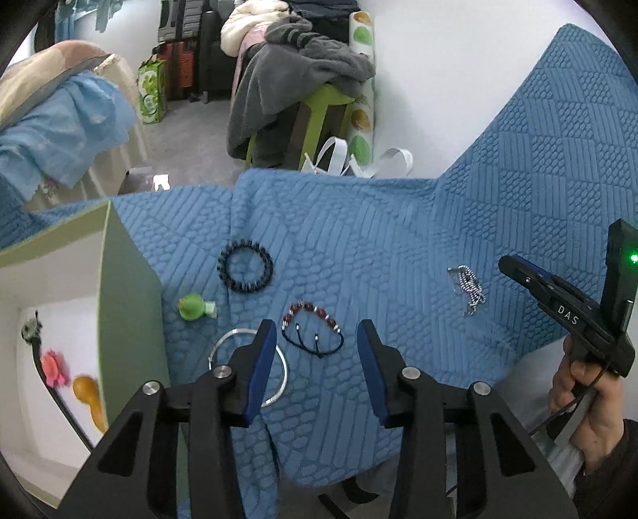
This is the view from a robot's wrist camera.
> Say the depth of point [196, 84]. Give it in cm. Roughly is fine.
104 centimetres
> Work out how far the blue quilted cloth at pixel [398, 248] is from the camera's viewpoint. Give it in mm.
300 millimetres
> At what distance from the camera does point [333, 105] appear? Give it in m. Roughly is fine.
0.63 metres
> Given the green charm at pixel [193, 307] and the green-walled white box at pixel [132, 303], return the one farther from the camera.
The green charm
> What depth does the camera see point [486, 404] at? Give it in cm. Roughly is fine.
5 centimetres
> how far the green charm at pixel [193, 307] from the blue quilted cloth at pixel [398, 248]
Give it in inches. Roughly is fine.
10 inches
